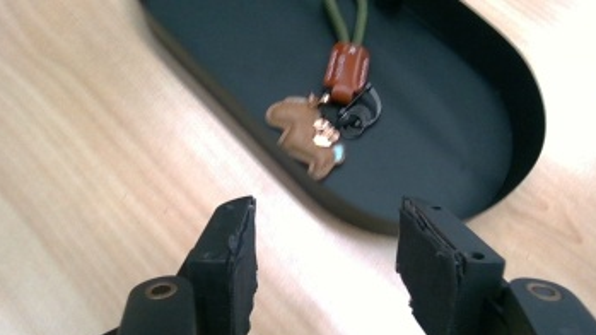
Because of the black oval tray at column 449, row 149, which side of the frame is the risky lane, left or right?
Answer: right
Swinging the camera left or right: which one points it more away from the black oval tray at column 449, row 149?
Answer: left
